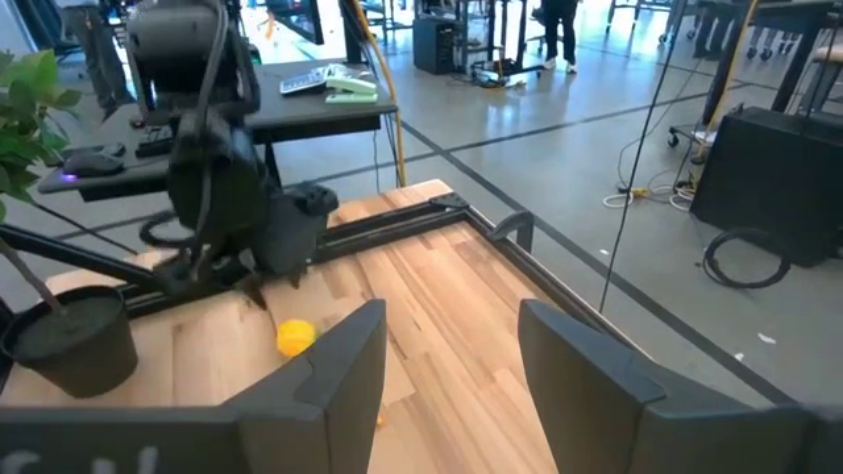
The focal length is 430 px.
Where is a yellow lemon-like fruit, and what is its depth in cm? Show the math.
Pixel: (297, 331)
Opposite edges: (279, 350), (307, 322)
Size in pixels = √((307 − 279)² + (350 − 322)²) = 40 px
Actual size ≈ 4.9 cm
Depth = focal length × actual size ÷ size in pixels = 430 × 4.9 ÷ 40 = 52.7 cm
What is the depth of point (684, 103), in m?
3.821
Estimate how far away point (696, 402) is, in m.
0.058
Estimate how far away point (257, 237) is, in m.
0.376
